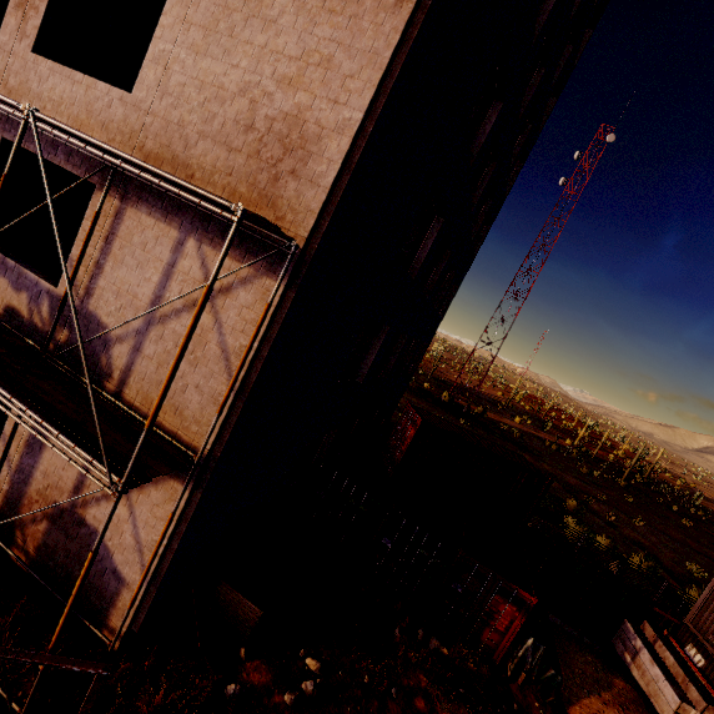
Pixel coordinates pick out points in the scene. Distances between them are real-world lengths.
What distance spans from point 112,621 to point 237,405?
4.92 meters

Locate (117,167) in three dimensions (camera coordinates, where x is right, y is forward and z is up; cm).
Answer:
(-433, 734, 342)

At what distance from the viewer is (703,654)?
46.6 feet

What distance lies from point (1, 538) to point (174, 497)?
456 centimetres

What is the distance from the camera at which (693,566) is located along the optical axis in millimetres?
44430

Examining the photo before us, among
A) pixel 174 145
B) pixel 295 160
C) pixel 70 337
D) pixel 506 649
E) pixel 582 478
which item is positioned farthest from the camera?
pixel 582 478

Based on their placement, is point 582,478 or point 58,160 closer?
point 58,160

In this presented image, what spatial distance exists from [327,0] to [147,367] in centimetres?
684

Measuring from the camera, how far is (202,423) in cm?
702

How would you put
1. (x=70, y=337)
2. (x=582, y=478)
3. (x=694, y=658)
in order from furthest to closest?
(x=582, y=478) → (x=694, y=658) → (x=70, y=337)

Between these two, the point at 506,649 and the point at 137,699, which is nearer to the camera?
the point at 137,699

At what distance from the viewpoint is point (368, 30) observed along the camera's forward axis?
628cm

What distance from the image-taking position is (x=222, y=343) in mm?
6933

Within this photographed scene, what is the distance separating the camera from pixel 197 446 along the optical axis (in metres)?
7.04

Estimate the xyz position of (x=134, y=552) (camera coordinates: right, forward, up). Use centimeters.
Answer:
(-415, 740, -366)

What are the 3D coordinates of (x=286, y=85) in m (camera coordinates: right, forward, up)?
(-1.15, 6.67, 4.46)

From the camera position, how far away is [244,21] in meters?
6.92

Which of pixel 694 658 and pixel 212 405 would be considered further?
pixel 694 658

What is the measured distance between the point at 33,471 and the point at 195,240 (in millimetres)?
5890

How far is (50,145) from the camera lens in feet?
26.7

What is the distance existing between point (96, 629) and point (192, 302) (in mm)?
6330

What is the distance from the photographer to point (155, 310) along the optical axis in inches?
289

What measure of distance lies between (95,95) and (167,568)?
914 cm
